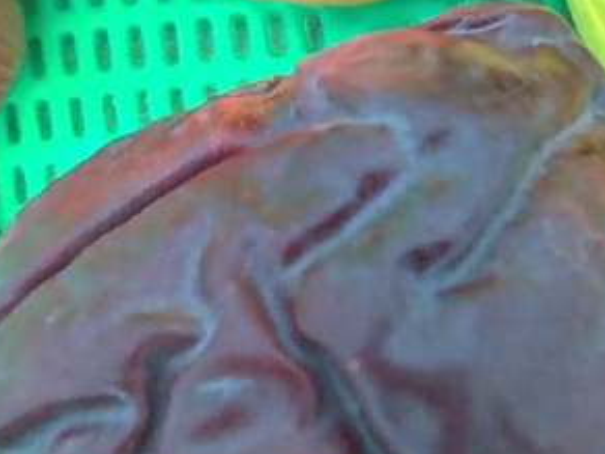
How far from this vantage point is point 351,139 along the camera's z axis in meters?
0.065

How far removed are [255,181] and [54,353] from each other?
0.065 feet

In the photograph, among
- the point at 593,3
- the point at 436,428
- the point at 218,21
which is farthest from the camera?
the point at 218,21

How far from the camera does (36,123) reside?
160mm

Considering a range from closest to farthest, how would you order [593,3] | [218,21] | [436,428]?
[436,428], [593,3], [218,21]

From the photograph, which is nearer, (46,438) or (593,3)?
(46,438)

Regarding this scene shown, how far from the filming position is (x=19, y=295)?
0.227 ft

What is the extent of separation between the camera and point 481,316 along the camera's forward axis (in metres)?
0.060

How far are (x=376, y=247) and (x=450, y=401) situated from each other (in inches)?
0.50

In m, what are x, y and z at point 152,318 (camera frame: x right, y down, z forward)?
(-0.011, 0.007, 0.063)

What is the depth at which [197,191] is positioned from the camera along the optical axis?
6.6cm

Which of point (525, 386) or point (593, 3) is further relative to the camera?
point (593, 3)

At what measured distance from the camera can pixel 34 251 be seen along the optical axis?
71 mm

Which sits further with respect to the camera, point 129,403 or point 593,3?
point 593,3

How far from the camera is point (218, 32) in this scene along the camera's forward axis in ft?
0.492

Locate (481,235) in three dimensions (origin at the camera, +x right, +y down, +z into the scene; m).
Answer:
(0.014, 0.001, 0.062)

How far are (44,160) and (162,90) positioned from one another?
0.027 m

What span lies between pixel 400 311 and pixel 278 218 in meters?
0.012

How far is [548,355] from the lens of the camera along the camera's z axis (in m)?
0.059

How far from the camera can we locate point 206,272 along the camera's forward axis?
2.50 inches

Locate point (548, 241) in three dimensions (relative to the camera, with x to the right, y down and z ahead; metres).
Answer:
(0.019, 0.001, 0.062)
